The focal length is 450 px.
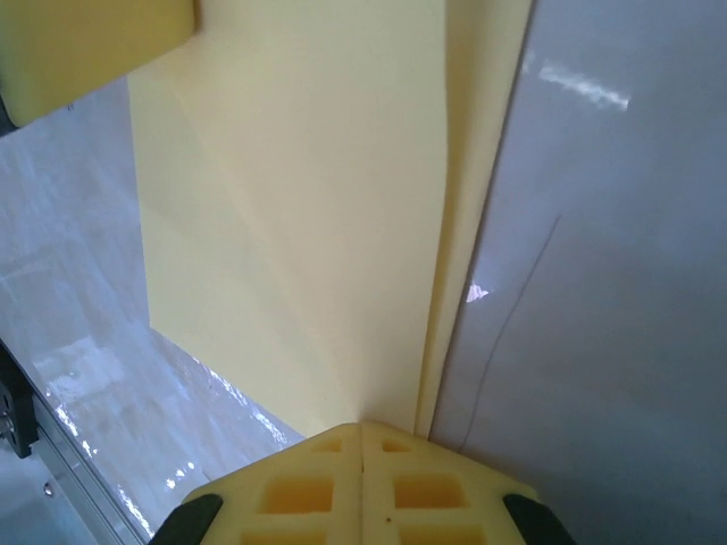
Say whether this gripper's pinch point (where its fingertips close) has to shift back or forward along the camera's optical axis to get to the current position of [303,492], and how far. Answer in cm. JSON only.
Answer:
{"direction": "back", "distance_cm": 2.2}

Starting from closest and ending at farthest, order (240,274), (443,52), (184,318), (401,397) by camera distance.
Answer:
(443,52) < (401,397) < (240,274) < (184,318)

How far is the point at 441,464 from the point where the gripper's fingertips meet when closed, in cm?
2.5

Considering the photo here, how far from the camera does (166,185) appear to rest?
0.359ft

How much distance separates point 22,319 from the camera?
223mm

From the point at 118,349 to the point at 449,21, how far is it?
151mm

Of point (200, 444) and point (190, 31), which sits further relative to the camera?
point (200, 444)

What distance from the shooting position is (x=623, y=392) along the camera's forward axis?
5.9 centimetres

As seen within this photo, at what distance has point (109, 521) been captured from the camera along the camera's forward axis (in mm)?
228

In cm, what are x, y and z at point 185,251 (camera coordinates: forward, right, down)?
(11.2, -4.5, -0.7)

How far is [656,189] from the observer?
0.051 metres

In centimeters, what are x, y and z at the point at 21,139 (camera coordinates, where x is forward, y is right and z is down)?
(15.8, -12.3, -5.0)

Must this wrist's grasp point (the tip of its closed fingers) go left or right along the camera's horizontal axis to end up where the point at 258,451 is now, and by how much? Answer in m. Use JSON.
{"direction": "left", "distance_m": 0.029}

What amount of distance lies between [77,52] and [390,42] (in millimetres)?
46

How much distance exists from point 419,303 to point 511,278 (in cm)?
1.6

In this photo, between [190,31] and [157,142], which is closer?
[190,31]

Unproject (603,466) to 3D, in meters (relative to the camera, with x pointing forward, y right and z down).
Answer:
(0.063, 0.034, 0.027)

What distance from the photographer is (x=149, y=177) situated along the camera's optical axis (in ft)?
0.371

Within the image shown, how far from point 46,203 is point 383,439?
155 mm

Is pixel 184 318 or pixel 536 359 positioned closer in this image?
pixel 536 359

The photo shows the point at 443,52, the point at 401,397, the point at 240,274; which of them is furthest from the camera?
the point at 240,274

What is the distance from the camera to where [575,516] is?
0.068 metres

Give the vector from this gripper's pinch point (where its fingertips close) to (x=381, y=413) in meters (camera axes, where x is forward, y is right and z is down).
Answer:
(-0.008, 0.003, -0.009)

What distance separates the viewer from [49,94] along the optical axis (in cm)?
6.4

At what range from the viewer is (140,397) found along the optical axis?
0.157 metres

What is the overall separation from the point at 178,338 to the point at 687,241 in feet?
0.396
